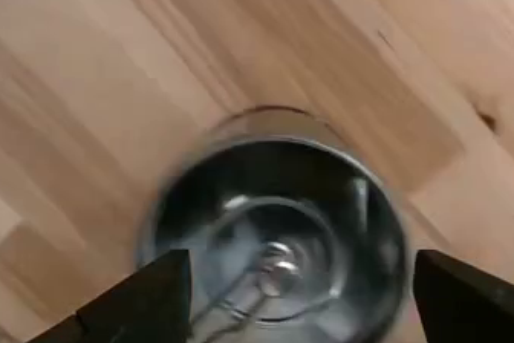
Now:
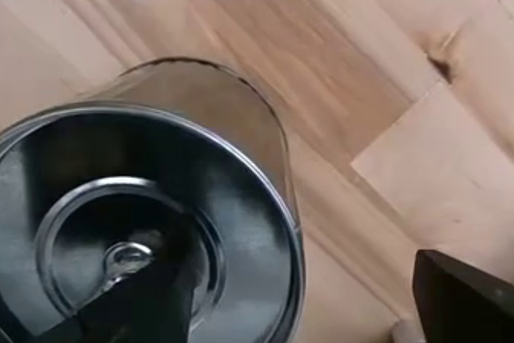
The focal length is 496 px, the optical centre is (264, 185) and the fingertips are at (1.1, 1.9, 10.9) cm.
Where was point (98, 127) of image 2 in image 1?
[261, 156]
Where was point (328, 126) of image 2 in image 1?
[392, 166]
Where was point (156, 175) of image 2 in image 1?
[299, 195]
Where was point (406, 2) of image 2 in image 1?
[459, 67]
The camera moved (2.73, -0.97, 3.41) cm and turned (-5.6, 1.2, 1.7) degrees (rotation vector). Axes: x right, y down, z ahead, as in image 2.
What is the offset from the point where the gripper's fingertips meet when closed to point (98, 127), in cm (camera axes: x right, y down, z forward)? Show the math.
In image 1: (261, 156)
Lens distortion: small
With the camera's turn undone = (261, 156) rotated by (5.6, -1.2, -1.7) degrees = (249, 107)
Shift in x = 249 - 98 = 151 px
Pixels from centre = 249 - 264 = -15 px
Depth = (focal length * move right - pixels from centre * move ahead) / shift = (496 * 2.73 - (-15) * 3.41) / 151 = (1354.08 - (-51.15)) / 151 = 1405.23 / 151 = 9.3 cm
Right of the camera = (x - centre x) * depth / focal length = (98 - 264) * 9.3 / 496 = -3.1 cm
Down from the camera = (y - centre y) * depth / focal length = (127 - 185) * 9.3 / 496 = -1.1 cm
From the fingertips = (right, down, depth) - fingertips = (-3.1, -1.1, 9.3) - (1.1, 1.9, 10.9) = (-4.2, -3.0, -1.6) cm
Between the fingers? no
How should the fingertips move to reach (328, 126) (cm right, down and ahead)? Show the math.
In image 1: (392, 166)
Lens distortion: small
With the camera's turn undone = (392, 166) rotated by (5.6, -1.2, -1.7) degrees = (381, 114)
Shift in x = 381 - 328 = 53 px
Pixels from centre = 381 - 264 = 117 px
Depth = (focal length * move right - pixels from centre * move ahead) / shift = (496 * 2.73 - 117 * 3.41) / 53 = (1354.08 - 398.97) / 53 = 955.11 / 53 = 18.0 cm
Right of the camera = (x - centre x) * depth / focal length = (328 - 264) * 18.0 / 496 = 2.3 cm
Down from the camera = (y - centre y) * depth / focal length = (126 - 185) * 18.0 / 496 = -2.1 cm
From the fingertips = (right, down, depth) - fingertips = (2.3, -2.1, 18.0) - (1.1, 1.9, 10.9) = (1.2, -4.0, 7.1) cm
Between the fingers? no
